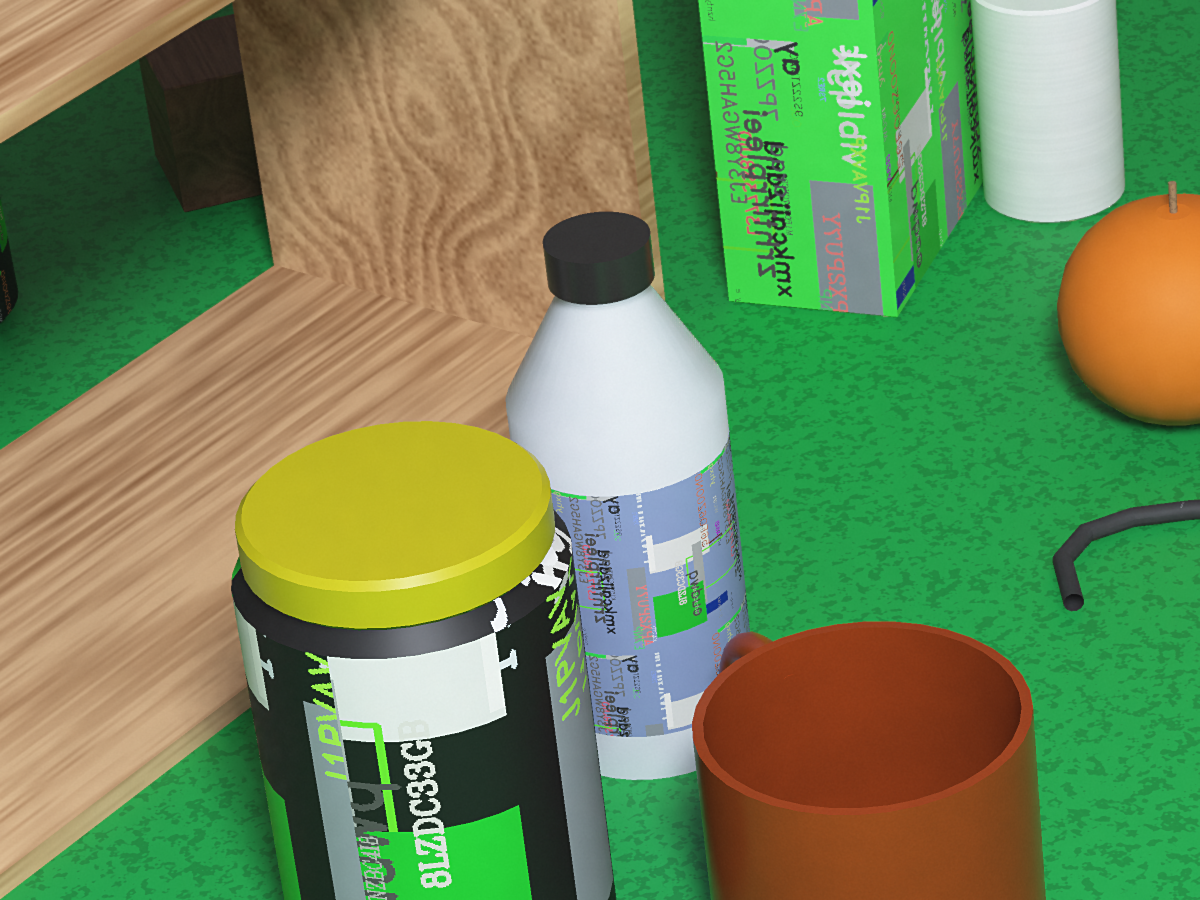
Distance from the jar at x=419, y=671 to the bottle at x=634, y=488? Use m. 0.13
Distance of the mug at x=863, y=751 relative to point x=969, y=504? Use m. 0.19
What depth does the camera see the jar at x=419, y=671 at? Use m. 1.16
